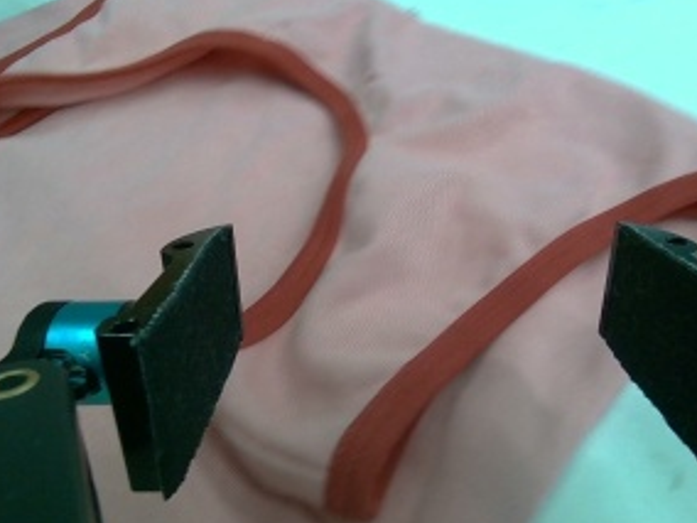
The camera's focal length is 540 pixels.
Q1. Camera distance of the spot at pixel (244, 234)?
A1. Approx. 16.4cm

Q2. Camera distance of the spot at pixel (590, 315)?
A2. Approx. 13.7cm

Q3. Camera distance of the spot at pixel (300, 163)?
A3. Approx. 18.6cm

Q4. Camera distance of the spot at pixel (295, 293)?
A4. Approx. 14.5cm

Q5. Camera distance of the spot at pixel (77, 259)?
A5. Approx. 16.4cm

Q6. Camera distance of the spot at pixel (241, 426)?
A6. Approx. 12.3cm

